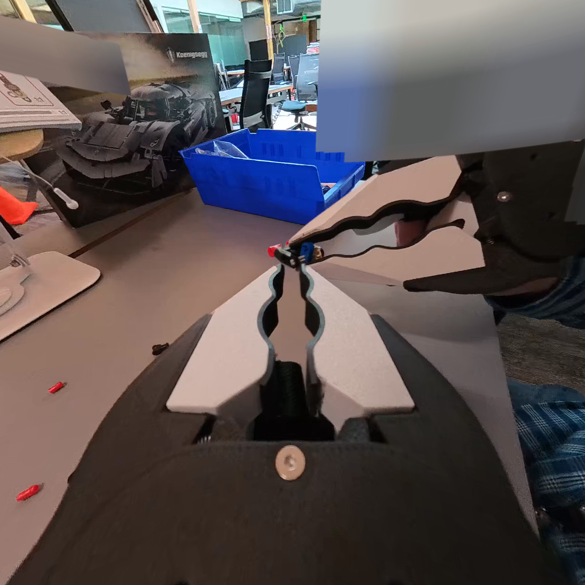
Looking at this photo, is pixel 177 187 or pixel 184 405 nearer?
pixel 184 405

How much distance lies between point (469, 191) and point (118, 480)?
18.9 cm

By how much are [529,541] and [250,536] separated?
0.158 feet

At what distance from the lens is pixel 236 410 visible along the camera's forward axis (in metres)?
0.066

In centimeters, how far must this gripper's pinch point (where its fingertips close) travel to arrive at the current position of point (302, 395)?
12.0

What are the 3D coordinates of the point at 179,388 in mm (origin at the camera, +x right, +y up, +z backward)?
(-31, -26, -68)

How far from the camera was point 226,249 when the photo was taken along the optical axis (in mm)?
388

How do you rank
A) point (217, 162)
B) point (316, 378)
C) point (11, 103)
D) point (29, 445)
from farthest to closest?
point (217, 162) → point (11, 103) → point (29, 445) → point (316, 378)

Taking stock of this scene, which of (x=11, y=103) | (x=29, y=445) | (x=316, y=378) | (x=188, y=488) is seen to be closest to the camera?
(x=188, y=488)

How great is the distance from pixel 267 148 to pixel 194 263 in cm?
37.2

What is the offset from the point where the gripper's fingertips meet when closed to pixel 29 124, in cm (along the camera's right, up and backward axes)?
(-30.3, 17.8, -13.1)

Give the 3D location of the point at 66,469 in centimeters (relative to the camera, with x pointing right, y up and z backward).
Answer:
(-16.7, -13.1, -18.1)

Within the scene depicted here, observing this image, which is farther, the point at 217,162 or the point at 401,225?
the point at 217,162

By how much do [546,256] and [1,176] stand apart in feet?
17.071

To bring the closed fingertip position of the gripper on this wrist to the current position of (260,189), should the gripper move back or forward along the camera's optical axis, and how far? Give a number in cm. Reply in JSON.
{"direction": "forward", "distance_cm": 26.7}

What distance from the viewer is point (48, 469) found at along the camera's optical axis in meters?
0.182

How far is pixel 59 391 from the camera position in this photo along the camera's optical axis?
0.226 metres

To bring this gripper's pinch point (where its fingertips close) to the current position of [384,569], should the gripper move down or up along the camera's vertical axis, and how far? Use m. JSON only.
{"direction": "down", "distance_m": 0.058}

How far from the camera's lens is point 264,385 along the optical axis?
0.070 meters

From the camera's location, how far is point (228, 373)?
0.236ft

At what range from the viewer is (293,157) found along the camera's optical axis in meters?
0.558

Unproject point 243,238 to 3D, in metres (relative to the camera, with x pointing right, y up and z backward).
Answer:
(-0.082, 0.091, -0.411)

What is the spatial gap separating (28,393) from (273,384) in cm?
22.8

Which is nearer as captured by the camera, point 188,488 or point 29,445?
point 188,488

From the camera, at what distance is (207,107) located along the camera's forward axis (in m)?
0.538

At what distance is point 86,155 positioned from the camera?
43.4 cm

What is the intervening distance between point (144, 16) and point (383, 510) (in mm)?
1028
